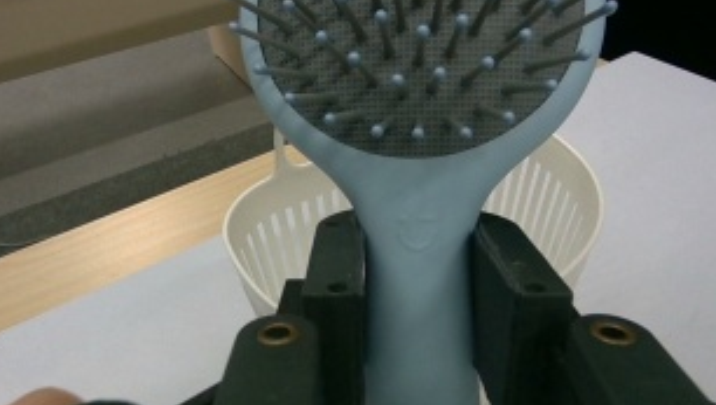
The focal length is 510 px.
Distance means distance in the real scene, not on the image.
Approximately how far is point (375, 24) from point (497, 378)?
0.207 ft

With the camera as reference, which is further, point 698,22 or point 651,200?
point 698,22

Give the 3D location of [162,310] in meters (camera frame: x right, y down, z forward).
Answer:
(-0.119, 0.066, 0.311)

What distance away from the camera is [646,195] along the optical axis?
14.24 inches

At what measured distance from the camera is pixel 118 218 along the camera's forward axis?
1.342 ft

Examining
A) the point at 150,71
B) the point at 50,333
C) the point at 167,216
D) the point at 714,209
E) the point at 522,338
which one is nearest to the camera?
the point at 522,338

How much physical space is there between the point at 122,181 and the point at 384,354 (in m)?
1.62

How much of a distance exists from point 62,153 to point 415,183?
6.091 ft

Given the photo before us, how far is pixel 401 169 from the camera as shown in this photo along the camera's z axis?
9.1cm

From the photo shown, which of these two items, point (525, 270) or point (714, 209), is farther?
point (714, 209)

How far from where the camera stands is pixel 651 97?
0.46 metres

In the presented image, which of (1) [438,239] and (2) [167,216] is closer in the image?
(1) [438,239]

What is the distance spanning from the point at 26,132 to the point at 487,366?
2.06m

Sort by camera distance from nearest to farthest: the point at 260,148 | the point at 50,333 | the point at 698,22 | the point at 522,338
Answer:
1. the point at 522,338
2. the point at 50,333
3. the point at 698,22
4. the point at 260,148

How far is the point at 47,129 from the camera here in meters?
1.78

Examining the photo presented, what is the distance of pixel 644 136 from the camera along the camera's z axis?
0.41m

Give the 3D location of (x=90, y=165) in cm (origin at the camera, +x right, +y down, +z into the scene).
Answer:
(-84.2, -11.7, 161.8)

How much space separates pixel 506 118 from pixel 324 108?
0.03m

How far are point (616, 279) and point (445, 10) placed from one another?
0.27 metres

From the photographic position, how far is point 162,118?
5.939 feet

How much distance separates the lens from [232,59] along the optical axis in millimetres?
1981

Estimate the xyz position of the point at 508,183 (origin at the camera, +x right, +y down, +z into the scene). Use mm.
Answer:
(84, -10, 281)

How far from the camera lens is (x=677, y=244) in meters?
0.33
